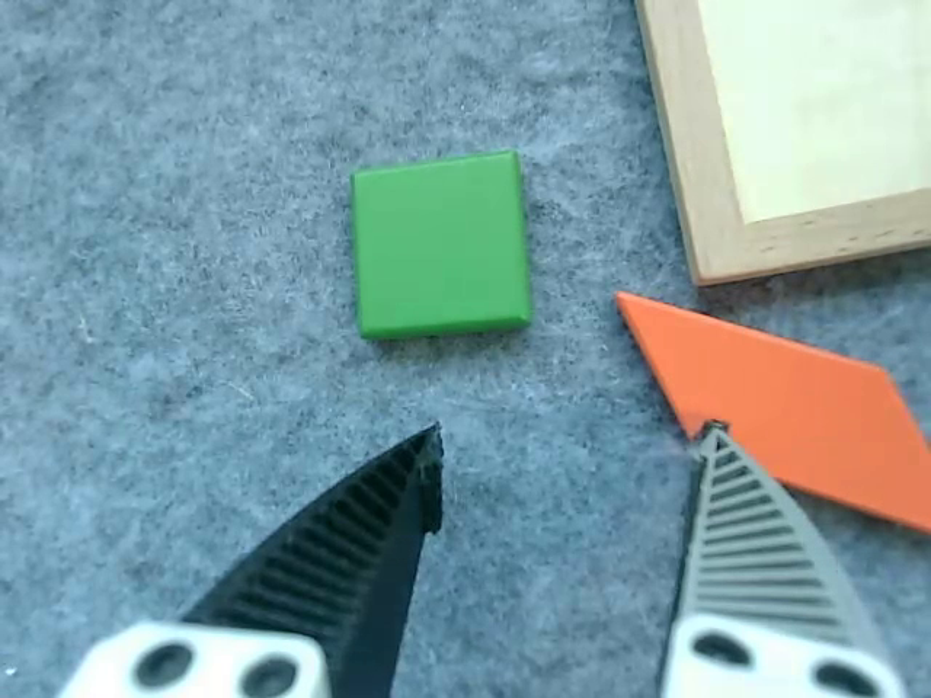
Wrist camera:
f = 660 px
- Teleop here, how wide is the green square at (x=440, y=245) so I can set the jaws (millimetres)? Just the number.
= 34
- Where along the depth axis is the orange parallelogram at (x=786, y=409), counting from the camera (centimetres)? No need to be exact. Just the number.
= 12
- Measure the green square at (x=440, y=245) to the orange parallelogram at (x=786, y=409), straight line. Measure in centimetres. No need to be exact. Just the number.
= 7
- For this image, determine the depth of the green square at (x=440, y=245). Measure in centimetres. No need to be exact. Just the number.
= 13
